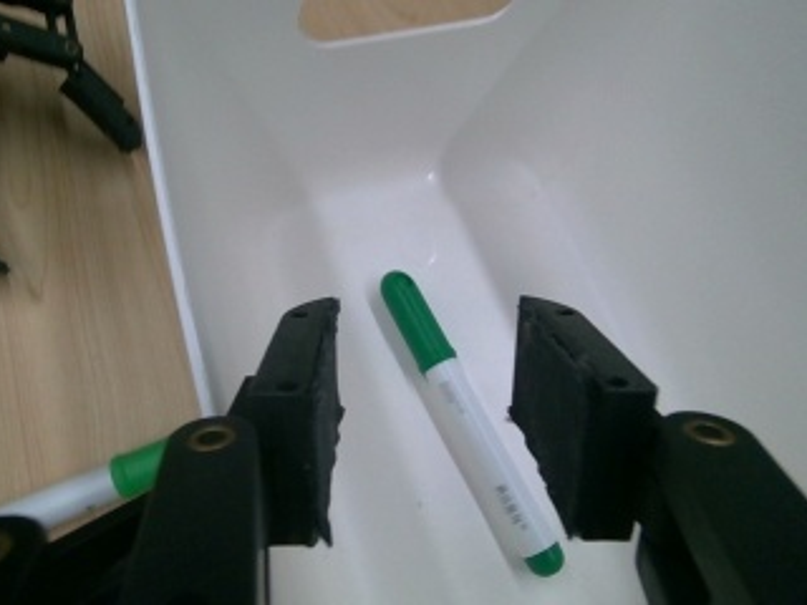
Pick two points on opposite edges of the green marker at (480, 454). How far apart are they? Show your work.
Actual size ≈ 13.7 cm
Edge pixels: (384, 279), (546, 575)
Apparent size = √((546 - 384)² + (575 - 279)²) = 337 px
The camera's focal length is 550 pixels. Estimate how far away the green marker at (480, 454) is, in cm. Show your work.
Distance = focal length · actual size / apparent size = 550 · 13.7 / 337 = 22.4 cm
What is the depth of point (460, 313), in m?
0.252
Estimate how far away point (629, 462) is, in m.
0.074
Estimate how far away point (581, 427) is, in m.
0.075
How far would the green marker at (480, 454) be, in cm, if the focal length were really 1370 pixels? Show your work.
Distance = focal length · actual size / apparent size = 1370 · 13.7 / 337 = 55.7 cm
